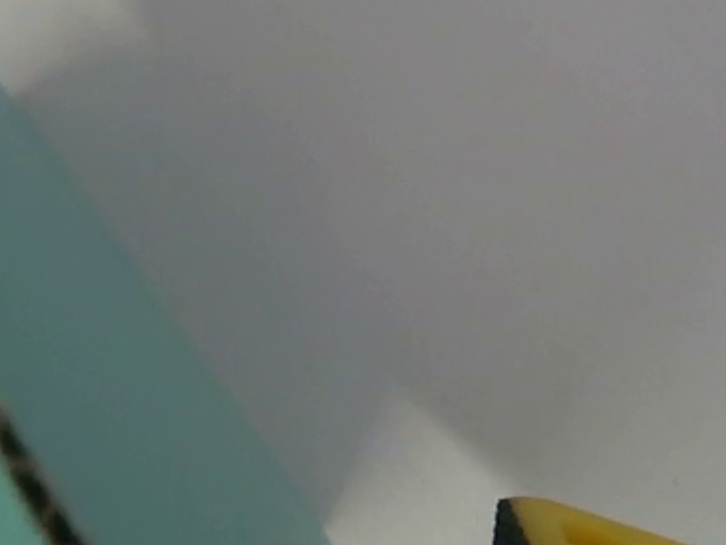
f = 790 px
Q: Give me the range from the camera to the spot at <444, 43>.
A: 21 centimeters
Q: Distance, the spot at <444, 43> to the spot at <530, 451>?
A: 11 centimeters
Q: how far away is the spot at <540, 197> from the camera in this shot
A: 21 centimeters
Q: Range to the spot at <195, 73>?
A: 22 centimeters
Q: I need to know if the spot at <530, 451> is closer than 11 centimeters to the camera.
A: No
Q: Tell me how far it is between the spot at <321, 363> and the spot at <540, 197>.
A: 7 centimeters
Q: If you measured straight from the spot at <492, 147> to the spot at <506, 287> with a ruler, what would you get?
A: 4 centimeters
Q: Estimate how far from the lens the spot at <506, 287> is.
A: 21 centimeters
